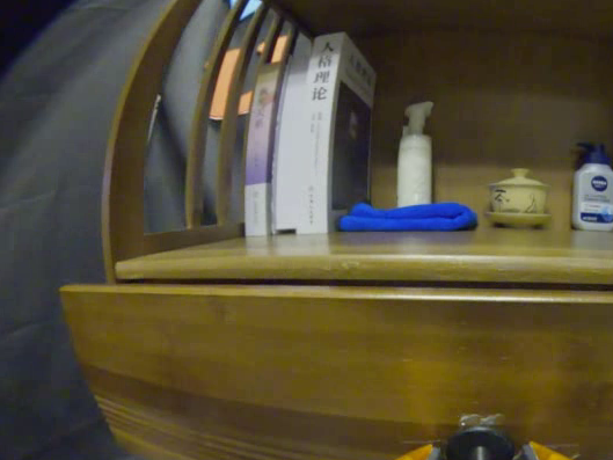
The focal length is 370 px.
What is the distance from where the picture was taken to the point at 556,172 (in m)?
0.429

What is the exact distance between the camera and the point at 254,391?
6.14 inches

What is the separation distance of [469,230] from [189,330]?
295 millimetres

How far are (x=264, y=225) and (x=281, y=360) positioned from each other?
293mm

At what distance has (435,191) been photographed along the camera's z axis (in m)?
0.509

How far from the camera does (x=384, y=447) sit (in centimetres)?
13.0

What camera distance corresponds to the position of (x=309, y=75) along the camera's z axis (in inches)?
15.95

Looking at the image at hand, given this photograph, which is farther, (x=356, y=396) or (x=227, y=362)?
(x=227, y=362)

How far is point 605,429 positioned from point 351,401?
0.107 meters

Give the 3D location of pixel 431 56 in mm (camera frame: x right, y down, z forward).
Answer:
(152, -320, 509)

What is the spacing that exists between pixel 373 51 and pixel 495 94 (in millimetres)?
217

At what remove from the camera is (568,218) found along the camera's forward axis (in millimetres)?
420

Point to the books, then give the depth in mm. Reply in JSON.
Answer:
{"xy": [308, 140], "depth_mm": 403}

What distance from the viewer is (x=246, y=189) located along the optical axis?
17.39 inches

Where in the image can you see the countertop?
(478, 256)

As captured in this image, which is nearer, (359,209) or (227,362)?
(227,362)

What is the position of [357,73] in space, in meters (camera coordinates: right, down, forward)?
(0.040, -0.237, 0.458)

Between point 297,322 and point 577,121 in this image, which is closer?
point 297,322

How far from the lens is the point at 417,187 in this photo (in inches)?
18.54
